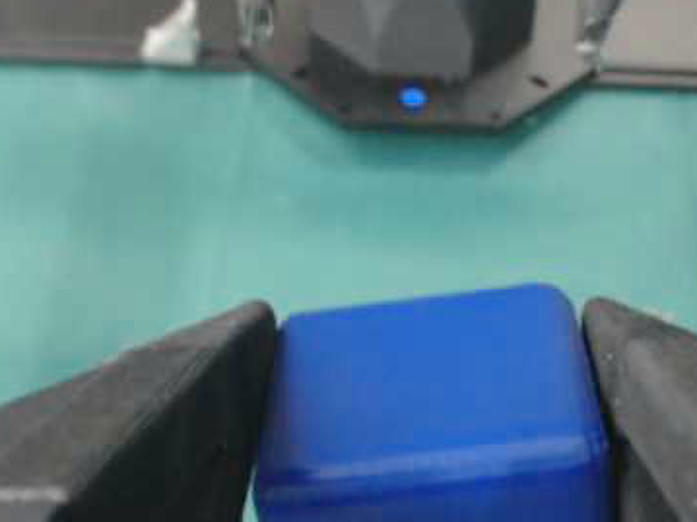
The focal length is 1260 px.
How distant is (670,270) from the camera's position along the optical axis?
0.586 meters

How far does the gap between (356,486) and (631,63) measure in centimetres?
57.1

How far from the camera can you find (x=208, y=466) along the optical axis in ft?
0.434

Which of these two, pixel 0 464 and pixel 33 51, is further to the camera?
pixel 33 51

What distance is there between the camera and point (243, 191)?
0.617 m

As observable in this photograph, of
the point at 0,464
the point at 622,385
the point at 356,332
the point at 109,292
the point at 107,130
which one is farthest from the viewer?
the point at 107,130

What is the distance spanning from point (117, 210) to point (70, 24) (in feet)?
0.476

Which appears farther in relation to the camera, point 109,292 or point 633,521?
point 109,292

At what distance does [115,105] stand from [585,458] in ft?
1.819

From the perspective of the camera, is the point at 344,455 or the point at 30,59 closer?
the point at 344,455

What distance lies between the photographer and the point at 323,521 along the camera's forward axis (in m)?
0.134

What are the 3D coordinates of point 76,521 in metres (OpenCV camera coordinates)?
(-0.019, 0.019, 0.091)

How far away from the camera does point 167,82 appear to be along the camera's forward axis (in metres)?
0.670

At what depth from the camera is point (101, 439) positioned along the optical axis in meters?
0.102

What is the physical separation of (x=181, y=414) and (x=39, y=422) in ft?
0.050

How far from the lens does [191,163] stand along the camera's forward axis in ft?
2.064

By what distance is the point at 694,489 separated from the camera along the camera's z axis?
10.1 centimetres

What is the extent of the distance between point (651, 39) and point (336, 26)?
0.177m

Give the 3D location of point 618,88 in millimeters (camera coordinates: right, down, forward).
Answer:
(144, -92, 668)

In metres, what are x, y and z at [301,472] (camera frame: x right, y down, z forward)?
(-0.005, 0.022, 0.133)

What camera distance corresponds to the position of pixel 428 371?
14.2 cm

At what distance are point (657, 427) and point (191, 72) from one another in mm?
585

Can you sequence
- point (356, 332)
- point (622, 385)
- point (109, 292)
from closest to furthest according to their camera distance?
point (622, 385) < point (356, 332) < point (109, 292)
